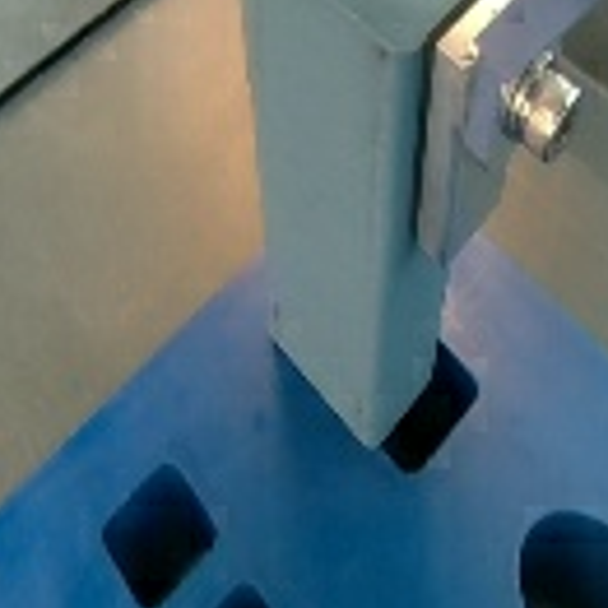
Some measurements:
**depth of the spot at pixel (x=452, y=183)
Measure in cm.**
11.6 cm

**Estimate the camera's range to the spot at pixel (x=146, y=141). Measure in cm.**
30.9 cm

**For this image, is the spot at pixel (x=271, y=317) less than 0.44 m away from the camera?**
Yes

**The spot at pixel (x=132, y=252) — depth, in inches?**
11.2 in

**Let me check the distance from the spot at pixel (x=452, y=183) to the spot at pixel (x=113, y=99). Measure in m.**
0.239 m

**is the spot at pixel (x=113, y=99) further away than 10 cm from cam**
Yes

